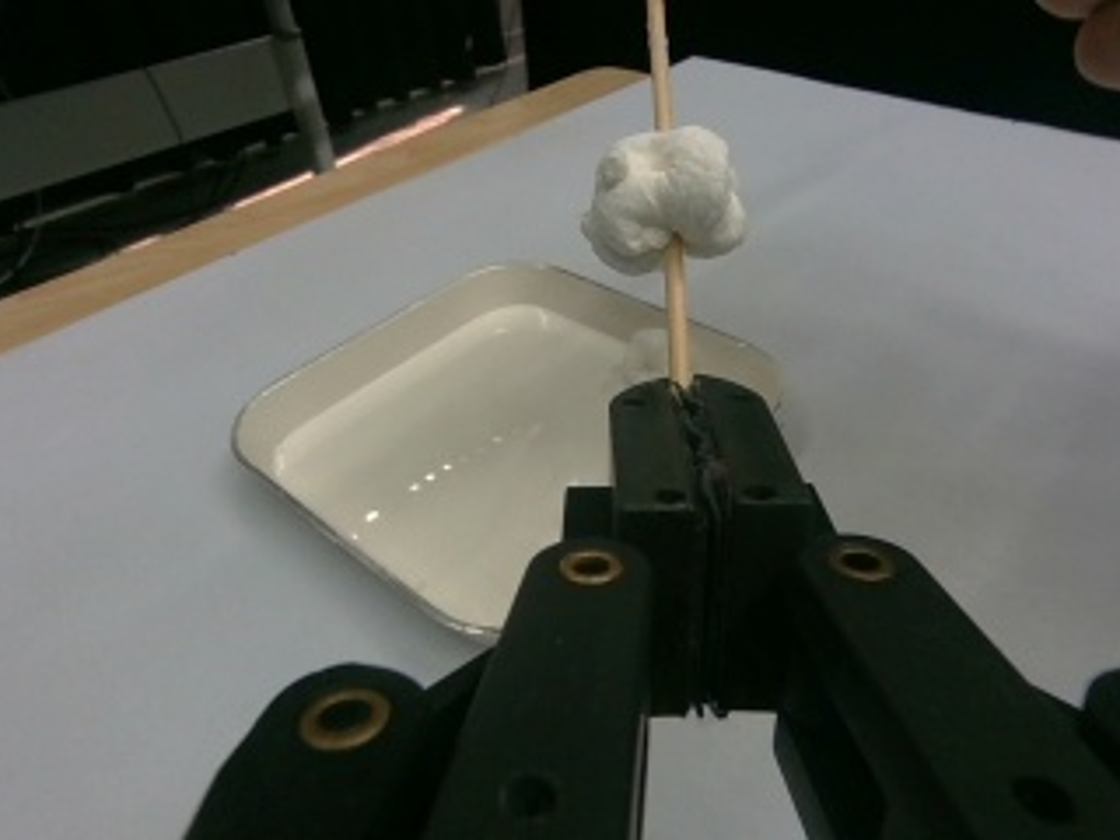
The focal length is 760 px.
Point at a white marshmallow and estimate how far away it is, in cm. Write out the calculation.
Location: (666, 180)
Edge pixels: (642, 133), (668, 239)
Size in pixels = √((668 − 642)² + (239 − 133)²) = 109 px
Physical size ≈ 2.3 cm
Distance from the camera = focal length × physical size ÷ size in pixels = 760 × 2.3 ÷ 109 = 16.0 cm
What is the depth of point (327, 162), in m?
1.699
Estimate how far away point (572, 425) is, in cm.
27.4
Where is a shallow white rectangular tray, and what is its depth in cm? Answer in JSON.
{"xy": [425, 439], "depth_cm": 27.1}
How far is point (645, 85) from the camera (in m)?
0.561
